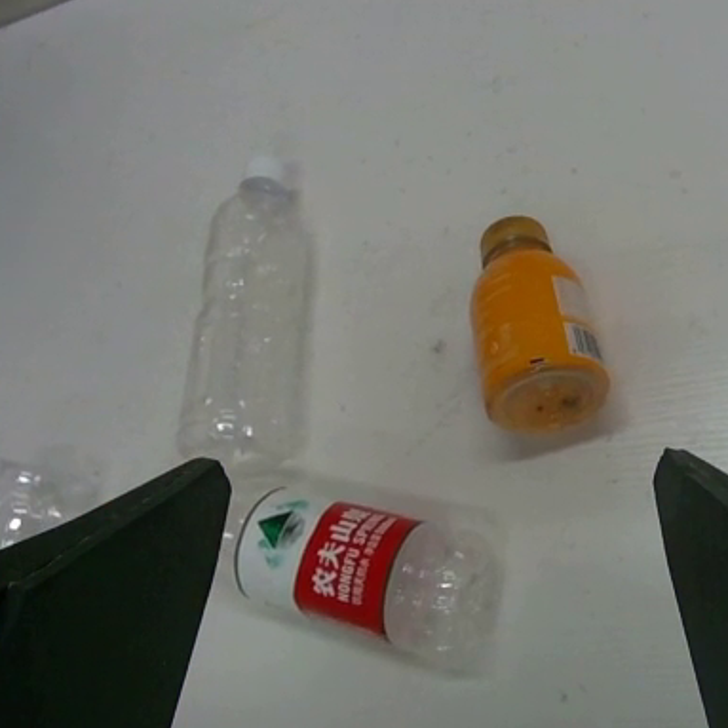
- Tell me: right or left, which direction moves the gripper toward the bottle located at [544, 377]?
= right
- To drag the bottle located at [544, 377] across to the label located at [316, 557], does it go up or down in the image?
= down
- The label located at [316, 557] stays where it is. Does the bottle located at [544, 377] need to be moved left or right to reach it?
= left
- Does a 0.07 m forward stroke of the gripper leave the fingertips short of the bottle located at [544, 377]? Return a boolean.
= True
